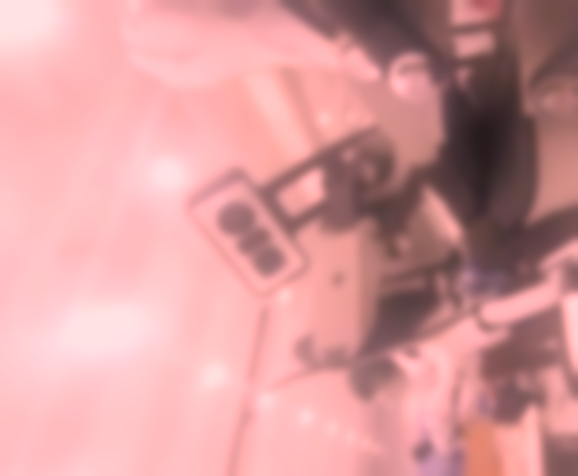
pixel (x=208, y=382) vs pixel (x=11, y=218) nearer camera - Pixel (x=11, y=218)
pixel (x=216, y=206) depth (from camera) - 0.9 feet
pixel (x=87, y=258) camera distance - 15.1 feet
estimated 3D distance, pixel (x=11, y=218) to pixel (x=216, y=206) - 13.8 feet
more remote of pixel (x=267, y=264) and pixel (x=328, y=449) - Pixel (x=328, y=449)
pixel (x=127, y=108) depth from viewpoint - 15.5 feet
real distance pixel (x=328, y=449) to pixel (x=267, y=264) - 23.7 feet
